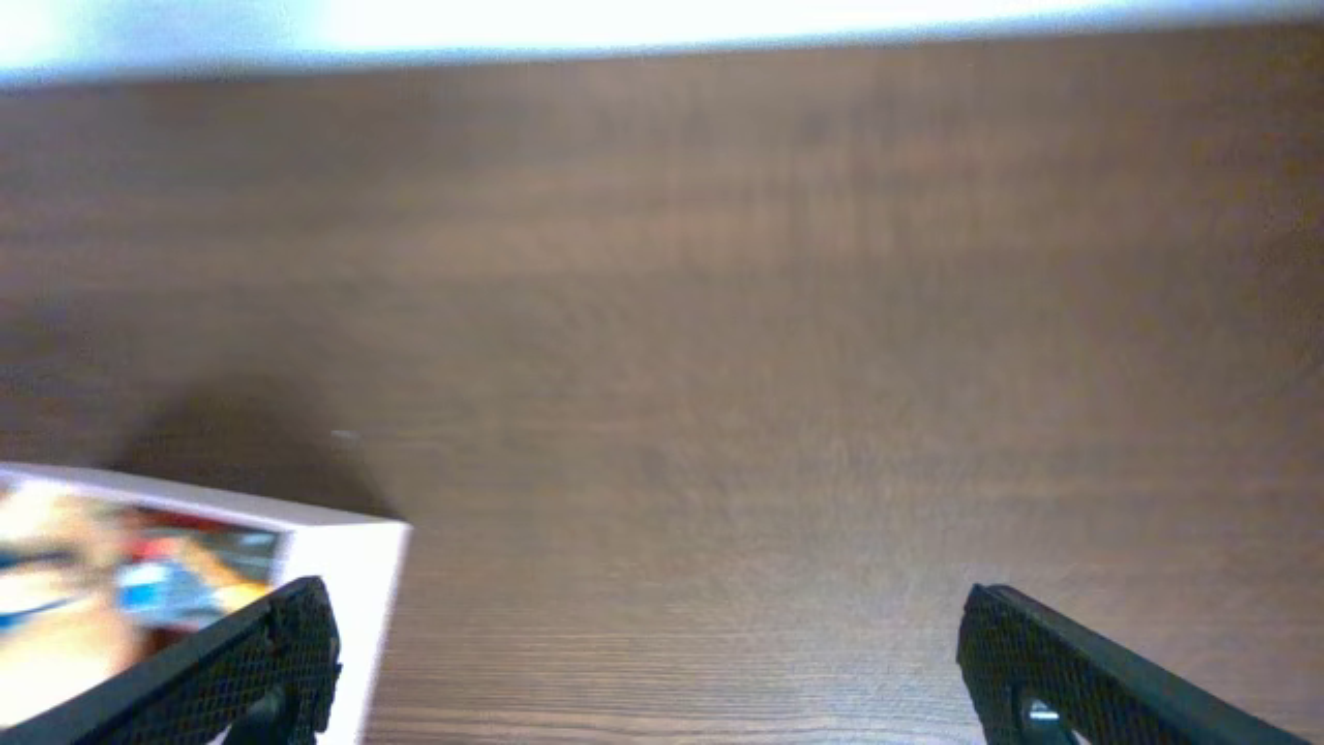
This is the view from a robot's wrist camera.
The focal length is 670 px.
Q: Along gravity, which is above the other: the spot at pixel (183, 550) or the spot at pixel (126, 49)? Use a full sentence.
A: The one that's higher is the spot at pixel (183, 550).
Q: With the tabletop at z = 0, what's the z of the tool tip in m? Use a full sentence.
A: To bring its tips level with the tabletop, the hand must descend 0.268 m.
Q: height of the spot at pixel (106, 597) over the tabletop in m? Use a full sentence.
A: Relative to the tabletop, the height of the spot at pixel (106, 597) is 0.045 m.
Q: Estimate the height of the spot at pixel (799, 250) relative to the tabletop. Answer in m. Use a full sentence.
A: Measured up from the tabletop, the spot at pixel (799, 250) is at 0.000 m.
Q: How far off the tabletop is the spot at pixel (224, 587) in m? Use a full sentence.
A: Relative to the tabletop, the height of the spot at pixel (224, 587) is 0.075 m.
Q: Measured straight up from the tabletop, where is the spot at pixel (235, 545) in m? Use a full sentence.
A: Measured up from the tabletop, the spot at pixel (235, 545) is at 0.072 m.
